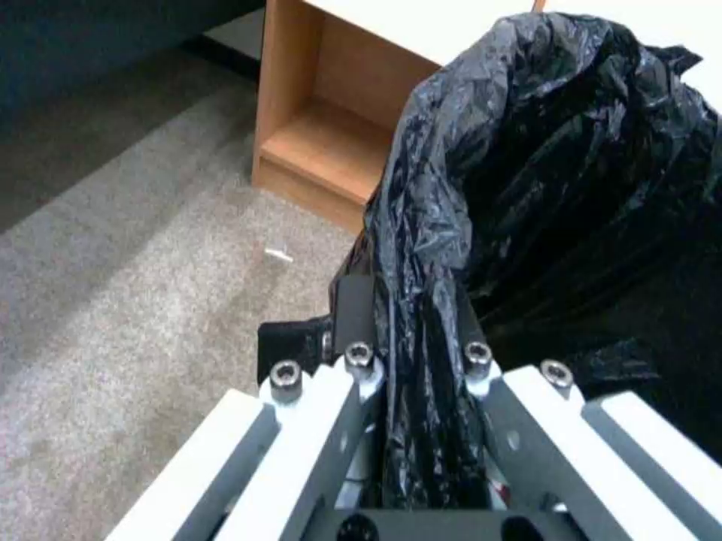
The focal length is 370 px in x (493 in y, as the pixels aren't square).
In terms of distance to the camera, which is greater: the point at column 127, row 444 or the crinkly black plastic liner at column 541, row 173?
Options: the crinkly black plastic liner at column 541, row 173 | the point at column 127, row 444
the point at column 127, row 444

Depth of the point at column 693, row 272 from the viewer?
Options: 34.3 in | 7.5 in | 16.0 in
7.5 in

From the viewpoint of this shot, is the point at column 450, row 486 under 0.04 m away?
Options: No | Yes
No

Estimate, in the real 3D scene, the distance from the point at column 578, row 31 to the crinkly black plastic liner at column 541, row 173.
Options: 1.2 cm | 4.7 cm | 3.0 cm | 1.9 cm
4.7 cm

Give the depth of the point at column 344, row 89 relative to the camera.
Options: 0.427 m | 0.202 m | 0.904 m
0.904 m

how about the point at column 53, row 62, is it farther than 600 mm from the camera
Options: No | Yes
No

